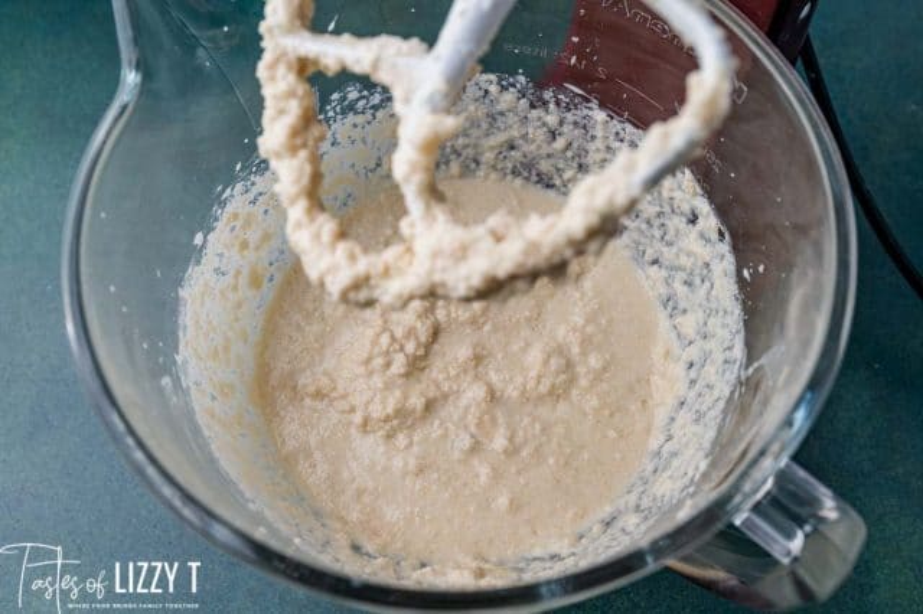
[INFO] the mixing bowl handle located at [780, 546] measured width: 2.9 cm
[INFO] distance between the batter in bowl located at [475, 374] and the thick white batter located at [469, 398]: 0.9 cm
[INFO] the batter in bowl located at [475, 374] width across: 17.2 cm
